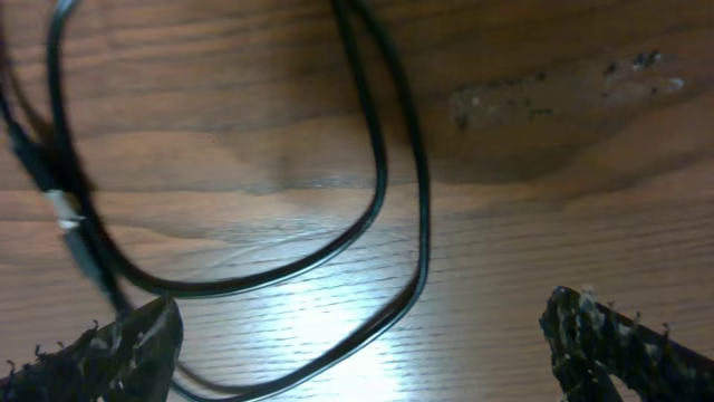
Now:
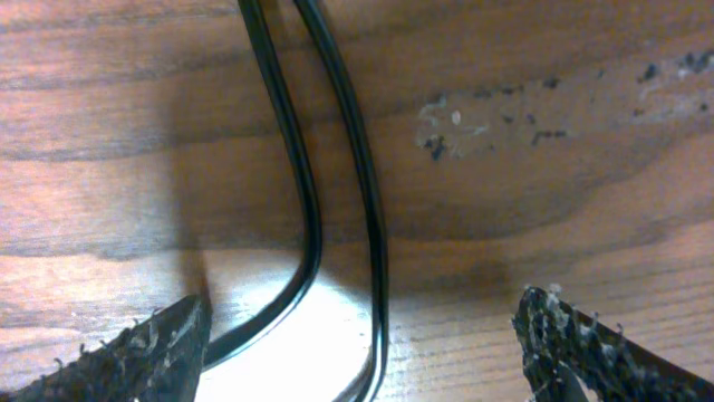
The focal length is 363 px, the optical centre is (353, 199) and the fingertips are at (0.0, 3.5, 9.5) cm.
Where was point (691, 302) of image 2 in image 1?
[658, 235]
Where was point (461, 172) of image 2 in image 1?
[479, 137]
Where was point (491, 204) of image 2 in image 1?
[501, 160]
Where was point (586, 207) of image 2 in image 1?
[570, 162]
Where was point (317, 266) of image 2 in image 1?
[381, 201]
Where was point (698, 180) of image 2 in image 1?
[655, 143]
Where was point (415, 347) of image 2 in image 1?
[449, 263]
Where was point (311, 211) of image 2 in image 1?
[380, 164]
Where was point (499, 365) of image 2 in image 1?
[510, 280]
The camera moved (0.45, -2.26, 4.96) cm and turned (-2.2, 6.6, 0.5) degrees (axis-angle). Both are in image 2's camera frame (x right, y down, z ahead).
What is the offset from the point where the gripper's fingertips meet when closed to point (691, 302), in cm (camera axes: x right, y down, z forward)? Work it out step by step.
Same point in image 1: (658, 235)
Lens distortion: small
Corrected for the turn = (658, 235) rotated by (2.2, -6.6, -0.5) degrees = (592, 216)
Shift in x = 592 - 691 = -99 px
Pixels from centre = 592 - 353 = 239 px
Depth = (focal length * move right - pixels from centre * move ahead) / shift = (363 * 0.45 - 239 * 4.96) / (-99) = (163.35 - 1185.44) / (-99) = -1022.09 / (-99) = 10.3 cm
Right of the camera = (x - centre x) * depth / focal length = (691 - 353) * 10.3 / 363 = 9.6 cm
Down from the camera = (y - centre y) * depth / focal length = (302 - 199) * 10.3 / 363 = 2.9 cm
From the fingertips = (right, down, depth) - fingertips = (9.6, 2.9, 10.3) - (0.0, 3.5, 9.5) = (9.6, -0.6, 0.8) cm
Would the fingertips close on that exact spot? no
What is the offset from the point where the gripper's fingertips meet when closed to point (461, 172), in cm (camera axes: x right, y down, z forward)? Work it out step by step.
Same point in image 1: (479, 137)
Lens distortion: small
Corrected for the turn = (479, 137) rotated by (2.2, -6.6, -0.5) degrees = (434, 124)
Shift in y = 124 - 172 = -48 px
Pixels from centre = 124 - 199 = -75 px
Depth = (focal length * move down - pixels from centre * move ahead) / shift = (363 * (-2.26) - (-75) * 4.96) / (-48) = (-820.38 - (-372)) / (-48) = -448.38 / (-48) = 9.3 cm
Right of the camera = (x - centre x) * depth / focal length = (461 - 353) * 9.3 / 363 = 2.8 cm
Down from the camera = (y - centre y) * depth / focal length = (172 - 199) * 9.3 / 363 = -0.7 cm
From the fingertips = (right, down, depth) - fingertips = (2.8, -0.7, 9.3) - (0.0, 3.5, 9.5) = (2.8, -4.2, -0.2) cm
Would the fingertips close on that exact spot? no
